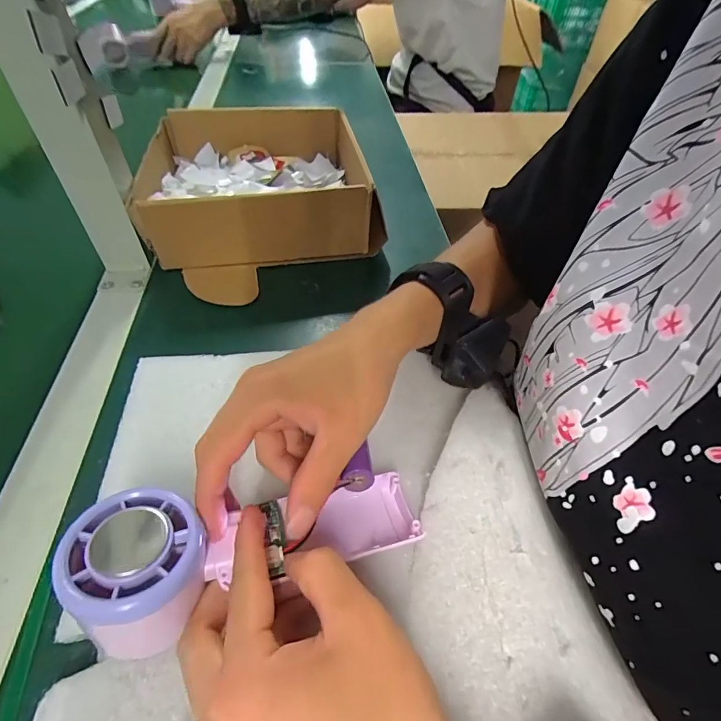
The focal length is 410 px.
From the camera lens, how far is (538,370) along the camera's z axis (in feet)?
0.782

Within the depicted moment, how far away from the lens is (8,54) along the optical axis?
0.860 feet

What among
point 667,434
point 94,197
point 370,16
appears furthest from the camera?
point 370,16

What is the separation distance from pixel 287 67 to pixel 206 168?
2.333ft

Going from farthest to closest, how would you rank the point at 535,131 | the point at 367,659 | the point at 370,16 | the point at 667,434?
1. the point at 370,16
2. the point at 535,131
3. the point at 667,434
4. the point at 367,659

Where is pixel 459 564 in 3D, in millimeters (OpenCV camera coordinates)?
(53, 109, 221)

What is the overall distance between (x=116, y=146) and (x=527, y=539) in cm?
41.3

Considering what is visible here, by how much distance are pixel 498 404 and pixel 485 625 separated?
136 mm

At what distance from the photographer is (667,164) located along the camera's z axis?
7.28 inches

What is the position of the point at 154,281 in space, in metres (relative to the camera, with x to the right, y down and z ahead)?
(-0.185, -0.071, 0.373)

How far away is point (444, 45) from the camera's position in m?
1.081

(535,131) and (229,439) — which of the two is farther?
(535,131)

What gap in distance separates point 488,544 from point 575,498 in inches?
2.02

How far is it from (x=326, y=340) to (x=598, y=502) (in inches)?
6.28

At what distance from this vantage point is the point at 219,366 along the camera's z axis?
0.309 m

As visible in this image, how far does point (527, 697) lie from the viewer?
7.39 inches

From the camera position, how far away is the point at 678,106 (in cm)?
18.0

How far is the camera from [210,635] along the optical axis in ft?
0.580

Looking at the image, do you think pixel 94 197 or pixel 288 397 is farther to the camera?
pixel 94 197

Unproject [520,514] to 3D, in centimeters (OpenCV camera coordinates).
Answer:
(9.1, 8.7, 23.5)

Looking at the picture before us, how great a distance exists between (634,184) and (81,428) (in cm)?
35.3

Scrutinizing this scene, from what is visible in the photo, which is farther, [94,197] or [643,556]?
[94,197]

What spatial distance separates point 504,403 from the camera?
0.967ft
